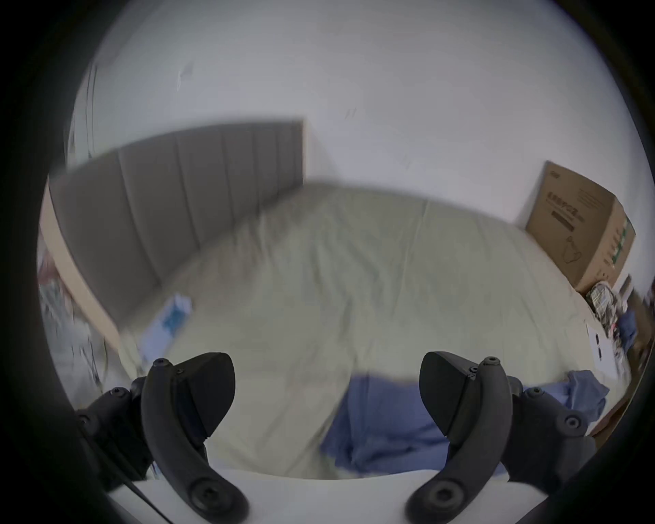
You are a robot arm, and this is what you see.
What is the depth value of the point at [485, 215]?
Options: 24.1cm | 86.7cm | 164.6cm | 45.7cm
86.7cm
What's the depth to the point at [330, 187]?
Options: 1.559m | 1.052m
1.052m
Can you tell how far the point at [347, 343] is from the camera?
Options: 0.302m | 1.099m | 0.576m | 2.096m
0.302m
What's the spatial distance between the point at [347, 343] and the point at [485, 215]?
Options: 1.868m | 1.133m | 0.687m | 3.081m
1.133m
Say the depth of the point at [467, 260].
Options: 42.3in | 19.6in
19.6in
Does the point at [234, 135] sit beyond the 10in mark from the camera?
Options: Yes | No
Yes
